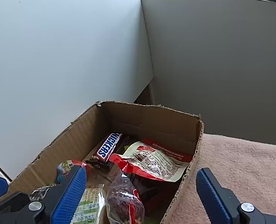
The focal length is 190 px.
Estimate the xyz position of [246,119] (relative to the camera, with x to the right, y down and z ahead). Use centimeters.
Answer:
(43.5, 2.8, 65.3)

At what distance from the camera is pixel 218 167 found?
215 millimetres

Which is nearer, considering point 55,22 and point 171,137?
point 171,137

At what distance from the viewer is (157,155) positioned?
0.656ft

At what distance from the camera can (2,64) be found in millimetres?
220

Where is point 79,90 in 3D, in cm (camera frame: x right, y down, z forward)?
(-12.7, -4.7, 38.7)

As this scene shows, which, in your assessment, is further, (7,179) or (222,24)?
(222,24)

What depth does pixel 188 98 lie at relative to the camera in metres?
0.725

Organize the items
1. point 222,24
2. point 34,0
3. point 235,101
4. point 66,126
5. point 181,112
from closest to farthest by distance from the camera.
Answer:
point 181,112
point 34,0
point 66,126
point 222,24
point 235,101

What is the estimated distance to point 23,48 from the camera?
25.0cm

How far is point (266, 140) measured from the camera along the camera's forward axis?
2.149 ft

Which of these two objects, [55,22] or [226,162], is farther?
[55,22]

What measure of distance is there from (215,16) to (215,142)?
1.487 feet

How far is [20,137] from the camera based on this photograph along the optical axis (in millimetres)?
264

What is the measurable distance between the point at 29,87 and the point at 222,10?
0.567m

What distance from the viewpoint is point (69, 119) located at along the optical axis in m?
0.370

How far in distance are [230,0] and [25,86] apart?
1.935 feet

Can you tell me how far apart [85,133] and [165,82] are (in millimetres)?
525

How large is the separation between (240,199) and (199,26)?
541mm

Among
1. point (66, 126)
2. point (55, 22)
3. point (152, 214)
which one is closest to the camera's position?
point (152, 214)

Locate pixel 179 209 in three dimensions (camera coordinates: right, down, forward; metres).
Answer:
(0.046, 0.108, 0.182)

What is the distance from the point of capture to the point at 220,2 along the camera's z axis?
0.465 meters

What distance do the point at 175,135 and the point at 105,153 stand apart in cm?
9.4
